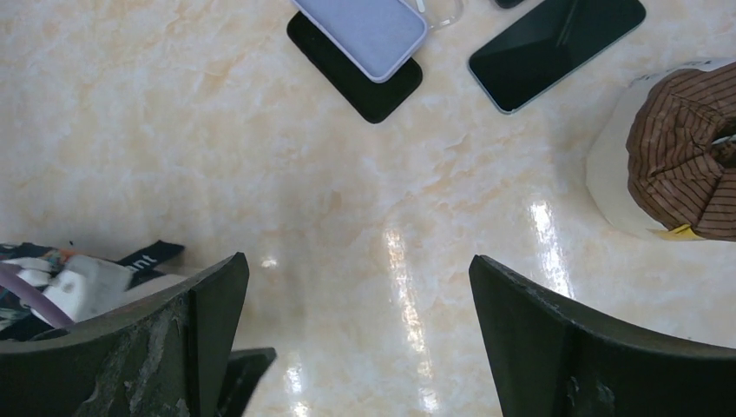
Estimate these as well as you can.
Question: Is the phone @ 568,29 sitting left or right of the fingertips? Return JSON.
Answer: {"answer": "right"}

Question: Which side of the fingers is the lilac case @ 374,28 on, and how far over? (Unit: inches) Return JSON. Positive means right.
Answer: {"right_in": 0.4}

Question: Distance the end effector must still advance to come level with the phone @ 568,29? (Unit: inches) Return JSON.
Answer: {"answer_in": 10.7}

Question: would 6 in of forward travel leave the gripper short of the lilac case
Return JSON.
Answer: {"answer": true}

